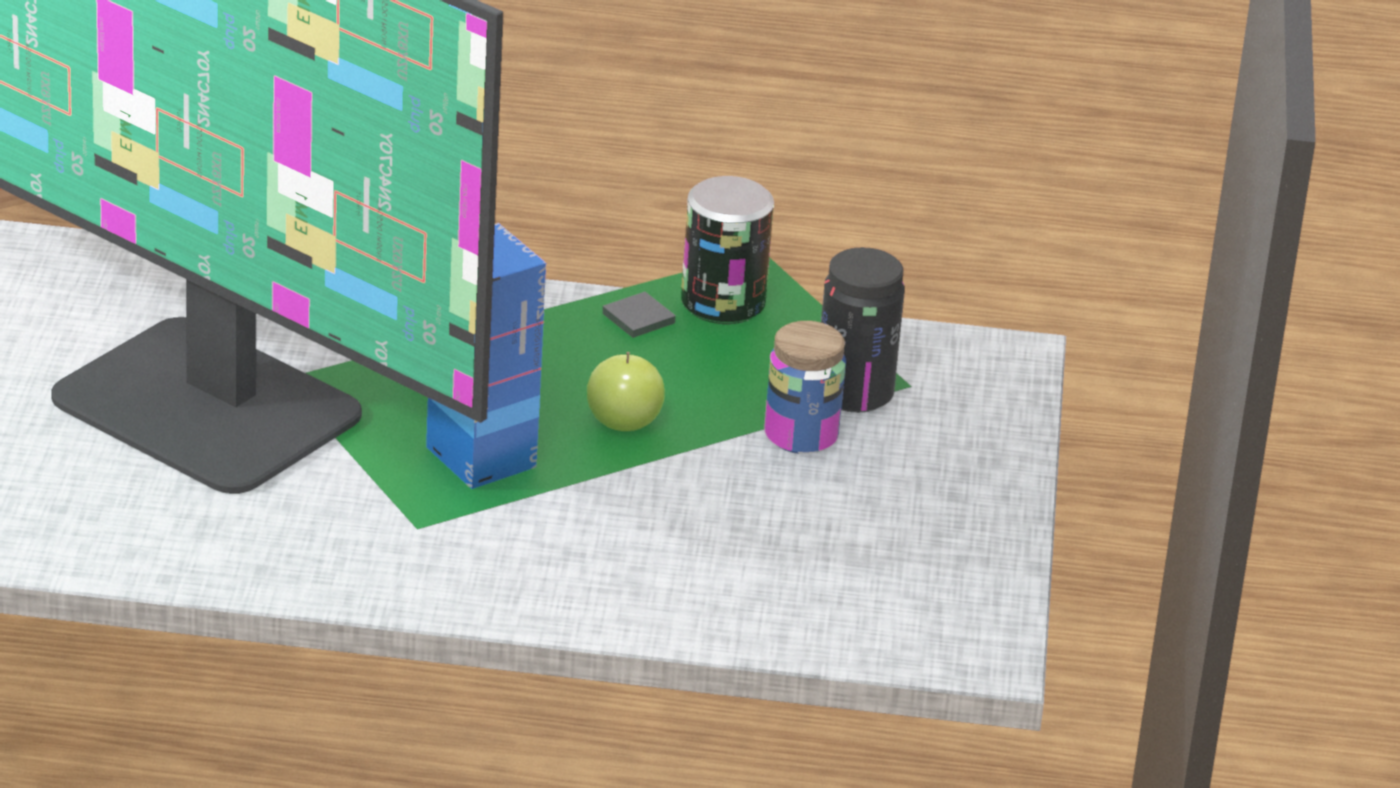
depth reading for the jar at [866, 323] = 3.51 meters
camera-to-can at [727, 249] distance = 3.62 meters
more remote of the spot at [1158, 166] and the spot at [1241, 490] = the spot at [1158, 166]
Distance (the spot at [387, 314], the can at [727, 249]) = 0.41 meters
